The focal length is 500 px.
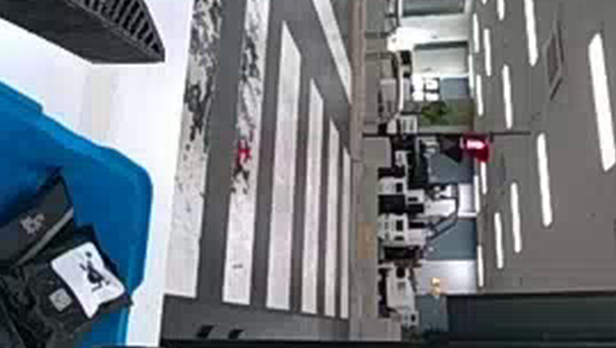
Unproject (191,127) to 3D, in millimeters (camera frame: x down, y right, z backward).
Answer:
(-222, -553, -2446)

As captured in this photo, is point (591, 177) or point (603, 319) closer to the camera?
point (603, 319)

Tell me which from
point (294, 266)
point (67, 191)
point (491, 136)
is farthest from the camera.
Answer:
point (491, 136)

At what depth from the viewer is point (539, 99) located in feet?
21.282

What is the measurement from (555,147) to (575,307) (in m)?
4.925

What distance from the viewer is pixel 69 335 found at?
417 mm

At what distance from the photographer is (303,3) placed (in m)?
4.702

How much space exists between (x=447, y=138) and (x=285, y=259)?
160.76 inches

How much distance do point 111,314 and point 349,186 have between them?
6.460 m

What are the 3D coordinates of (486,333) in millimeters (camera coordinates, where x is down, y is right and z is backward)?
(520, 583, -1555)

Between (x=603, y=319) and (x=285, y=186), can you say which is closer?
(x=603, y=319)

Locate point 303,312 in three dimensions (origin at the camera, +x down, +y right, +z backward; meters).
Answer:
(1.218, -0.036, -4.317)

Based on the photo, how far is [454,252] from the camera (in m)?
9.013

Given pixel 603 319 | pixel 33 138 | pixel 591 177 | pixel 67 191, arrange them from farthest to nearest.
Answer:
1. pixel 591 177
2. pixel 603 319
3. pixel 67 191
4. pixel 33 138

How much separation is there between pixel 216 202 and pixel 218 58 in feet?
2.596

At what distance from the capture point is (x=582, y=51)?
15.997 ft

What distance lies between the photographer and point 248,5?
10.785 ft

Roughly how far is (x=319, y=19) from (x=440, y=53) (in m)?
3.732

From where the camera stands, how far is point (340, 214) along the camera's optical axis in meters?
6.197

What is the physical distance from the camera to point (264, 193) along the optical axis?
344.4cm

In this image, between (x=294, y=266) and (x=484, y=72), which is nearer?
(x=294, y=266)

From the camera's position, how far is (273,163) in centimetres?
365.4

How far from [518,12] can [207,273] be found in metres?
6.651
